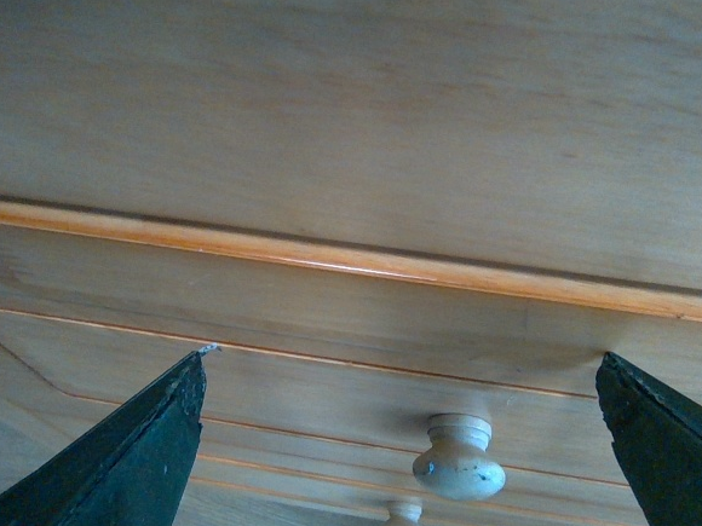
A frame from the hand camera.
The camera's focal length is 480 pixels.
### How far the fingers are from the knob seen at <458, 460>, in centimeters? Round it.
About 4 centimeters straight-line.

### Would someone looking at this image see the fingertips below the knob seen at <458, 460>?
No.

